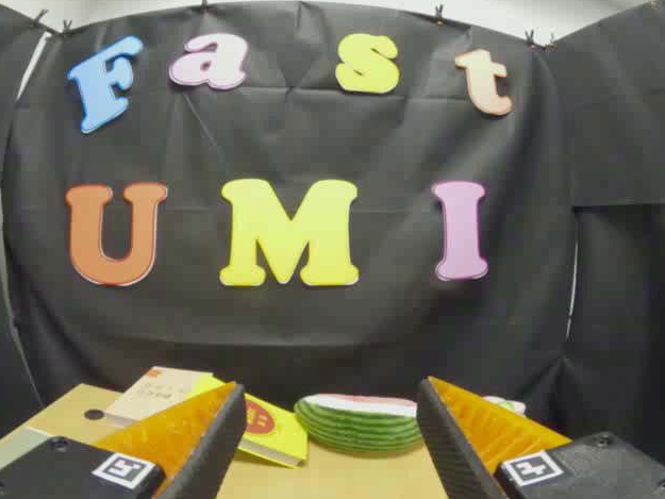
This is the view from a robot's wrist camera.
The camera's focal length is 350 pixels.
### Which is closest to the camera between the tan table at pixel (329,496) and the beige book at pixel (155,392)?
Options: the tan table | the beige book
the tan table

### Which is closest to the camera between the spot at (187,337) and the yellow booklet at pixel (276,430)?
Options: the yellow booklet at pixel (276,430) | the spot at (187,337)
the yellow booklet at pixel (276,430)

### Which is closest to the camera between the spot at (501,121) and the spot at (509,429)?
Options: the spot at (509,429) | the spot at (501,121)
the spot at (509,429)

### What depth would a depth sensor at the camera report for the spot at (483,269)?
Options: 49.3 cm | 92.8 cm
92.8 cm

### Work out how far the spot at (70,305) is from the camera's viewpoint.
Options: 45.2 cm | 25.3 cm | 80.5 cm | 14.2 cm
80.5 cm

